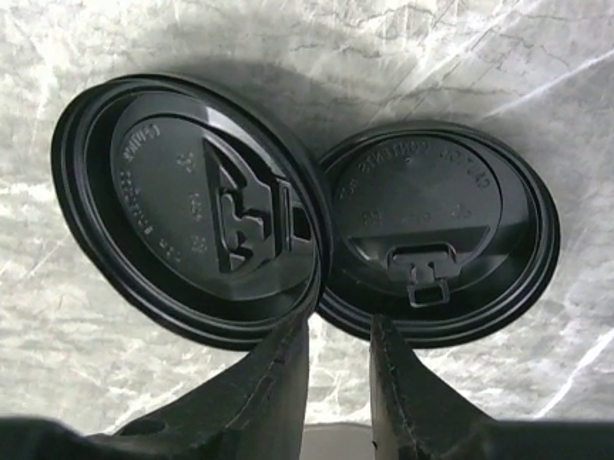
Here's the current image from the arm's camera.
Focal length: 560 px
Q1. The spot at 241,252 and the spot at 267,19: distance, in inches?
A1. 2.8

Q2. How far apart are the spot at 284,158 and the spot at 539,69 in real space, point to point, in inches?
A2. 3.2

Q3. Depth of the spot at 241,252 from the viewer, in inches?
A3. 7.2

